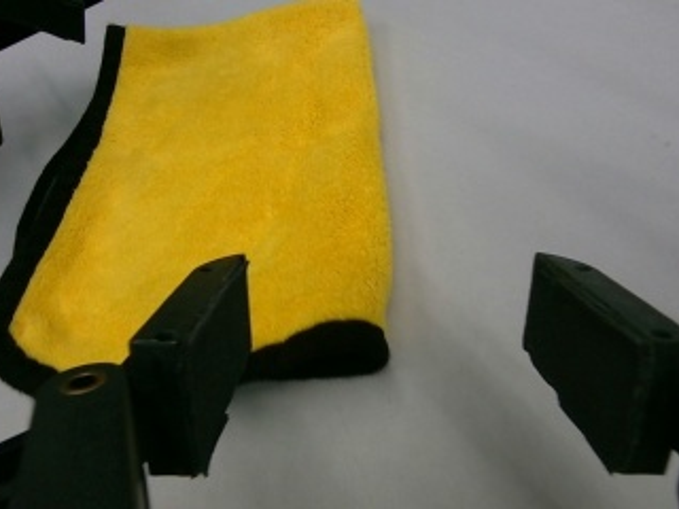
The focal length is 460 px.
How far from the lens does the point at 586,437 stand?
0.259ft

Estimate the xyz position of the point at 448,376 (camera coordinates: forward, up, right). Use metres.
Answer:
(0.146, -0.039, 0.035)

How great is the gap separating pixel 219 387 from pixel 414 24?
24.4 cm

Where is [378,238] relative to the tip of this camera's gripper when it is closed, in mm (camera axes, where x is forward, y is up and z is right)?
(55, 12, 3)

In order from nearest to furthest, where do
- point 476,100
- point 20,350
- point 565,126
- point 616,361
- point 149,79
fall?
point 616,361, point 20,350, point 565,126, point 476,100, point 149,79

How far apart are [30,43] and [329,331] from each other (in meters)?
0.359

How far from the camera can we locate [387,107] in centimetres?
22.5

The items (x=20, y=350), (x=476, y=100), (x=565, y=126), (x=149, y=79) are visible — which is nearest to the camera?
(x=20, y=350)

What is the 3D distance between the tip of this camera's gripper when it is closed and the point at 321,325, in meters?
0.044

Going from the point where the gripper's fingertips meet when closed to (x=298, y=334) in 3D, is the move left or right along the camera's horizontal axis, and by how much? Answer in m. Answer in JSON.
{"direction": "left", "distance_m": 0.025}

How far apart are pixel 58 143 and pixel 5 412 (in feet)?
0.527

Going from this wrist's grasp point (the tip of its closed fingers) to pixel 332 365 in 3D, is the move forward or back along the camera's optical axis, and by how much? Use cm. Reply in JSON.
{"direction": "forward", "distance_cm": 4.4}

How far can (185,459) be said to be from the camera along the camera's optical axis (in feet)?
0.227

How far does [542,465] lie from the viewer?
12.6 centimetres

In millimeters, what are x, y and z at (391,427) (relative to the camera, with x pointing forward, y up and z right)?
(141, -53, 16)

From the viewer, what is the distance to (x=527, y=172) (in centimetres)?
18.4

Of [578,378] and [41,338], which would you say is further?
[41,338]

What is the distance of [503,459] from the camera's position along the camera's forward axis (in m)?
0.129

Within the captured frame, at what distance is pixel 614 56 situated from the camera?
0.690 feet

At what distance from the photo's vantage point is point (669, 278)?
147mm

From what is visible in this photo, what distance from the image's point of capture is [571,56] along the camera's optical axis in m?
0.217

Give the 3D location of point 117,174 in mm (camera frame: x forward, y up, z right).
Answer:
(212, 36, -101)

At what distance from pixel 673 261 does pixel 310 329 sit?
0.402 feet

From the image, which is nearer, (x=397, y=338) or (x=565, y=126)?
(x=397, y=338)

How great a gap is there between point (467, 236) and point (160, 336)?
13.0 centimetres

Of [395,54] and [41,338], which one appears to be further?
[395,54]

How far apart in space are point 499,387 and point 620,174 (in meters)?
0.098
